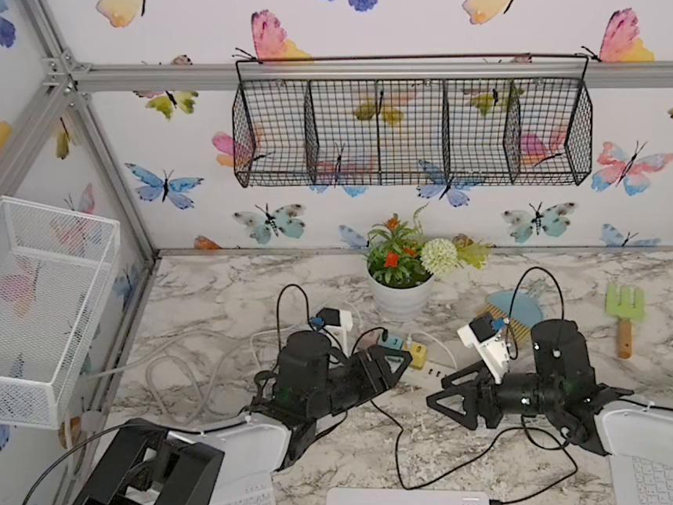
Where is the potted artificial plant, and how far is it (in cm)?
(402, 267), 100.6 cm
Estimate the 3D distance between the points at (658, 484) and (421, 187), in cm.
66.9
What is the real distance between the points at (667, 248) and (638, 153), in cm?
25.7
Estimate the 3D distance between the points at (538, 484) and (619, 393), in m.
0.277
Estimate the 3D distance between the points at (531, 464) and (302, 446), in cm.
39.9
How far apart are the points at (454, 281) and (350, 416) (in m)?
0.364
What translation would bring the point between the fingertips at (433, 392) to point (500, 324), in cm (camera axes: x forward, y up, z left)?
-6.7, 10.1, -8.6
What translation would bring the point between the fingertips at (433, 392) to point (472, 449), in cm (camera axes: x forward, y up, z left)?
9.7, -10.6, -6.9
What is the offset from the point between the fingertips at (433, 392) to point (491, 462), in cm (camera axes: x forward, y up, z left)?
8.2, -12.3, -9.7
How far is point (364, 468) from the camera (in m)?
0.935
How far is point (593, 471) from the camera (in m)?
0.930
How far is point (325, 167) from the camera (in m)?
1.125
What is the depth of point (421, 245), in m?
1.027
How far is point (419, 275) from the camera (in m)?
1.070
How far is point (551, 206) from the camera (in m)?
1.198
